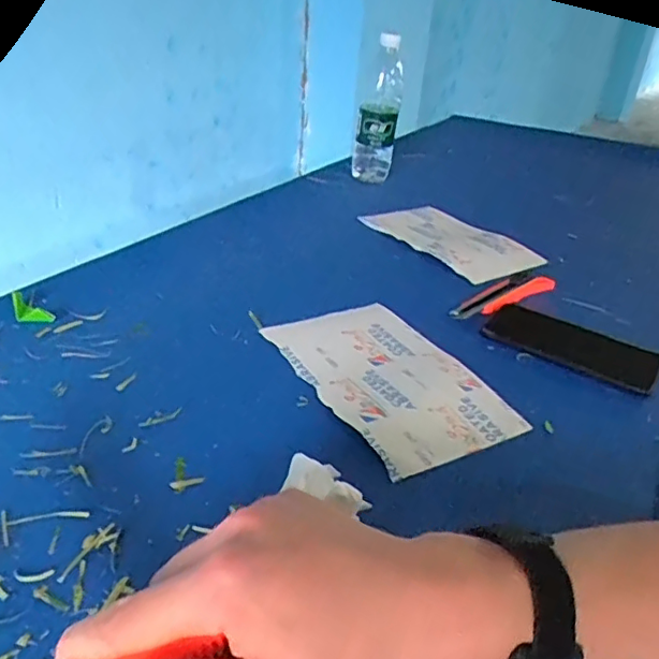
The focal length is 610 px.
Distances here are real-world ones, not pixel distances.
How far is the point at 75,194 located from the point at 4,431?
144.8 centimetres

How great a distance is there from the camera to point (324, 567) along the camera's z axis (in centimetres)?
24.3

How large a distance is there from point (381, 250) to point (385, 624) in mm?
625

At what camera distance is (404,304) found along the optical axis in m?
0.713

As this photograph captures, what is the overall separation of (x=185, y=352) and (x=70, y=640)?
344 millimetres

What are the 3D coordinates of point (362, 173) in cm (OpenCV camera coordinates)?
(5.9, -28.0, 109.4)

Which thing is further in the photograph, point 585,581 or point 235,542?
point 585,581

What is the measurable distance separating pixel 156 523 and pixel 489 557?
0.712ft

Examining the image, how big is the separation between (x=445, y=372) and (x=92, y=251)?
1462 mm

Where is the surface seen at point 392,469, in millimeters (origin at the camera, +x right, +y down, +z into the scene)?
(46, 102, 446)

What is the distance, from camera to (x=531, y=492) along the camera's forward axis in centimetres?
46.1

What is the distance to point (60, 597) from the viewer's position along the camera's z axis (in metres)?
0.341

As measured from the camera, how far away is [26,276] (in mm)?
1543

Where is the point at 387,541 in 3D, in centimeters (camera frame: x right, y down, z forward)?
(2.7, 9.6, 27.7)

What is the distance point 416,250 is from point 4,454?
548 millimetres

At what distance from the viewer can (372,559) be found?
0.256 meters

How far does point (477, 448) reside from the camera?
18.84 inches

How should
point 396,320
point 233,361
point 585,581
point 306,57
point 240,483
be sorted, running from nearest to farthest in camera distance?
point 585,581 → point 240,483 → point 233,361 → point 396,320 → point 306,57

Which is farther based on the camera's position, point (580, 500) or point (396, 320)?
point (396, 320)

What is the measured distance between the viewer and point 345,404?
505 millimetres

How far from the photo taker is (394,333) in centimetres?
61.7

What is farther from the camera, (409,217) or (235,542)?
(409,217)

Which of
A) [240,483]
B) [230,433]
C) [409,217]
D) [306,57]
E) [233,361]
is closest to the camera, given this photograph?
[240,483]
